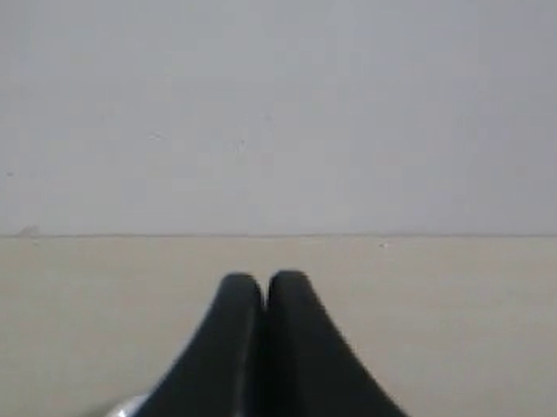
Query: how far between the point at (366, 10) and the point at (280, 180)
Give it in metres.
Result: About 0.180 m.
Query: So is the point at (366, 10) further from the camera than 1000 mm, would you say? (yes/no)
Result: No.
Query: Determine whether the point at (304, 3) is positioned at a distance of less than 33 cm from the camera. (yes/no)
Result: No.
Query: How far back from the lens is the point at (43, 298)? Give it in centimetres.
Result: About 69.1 cm.
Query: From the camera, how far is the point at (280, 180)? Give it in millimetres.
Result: About 735 mm.
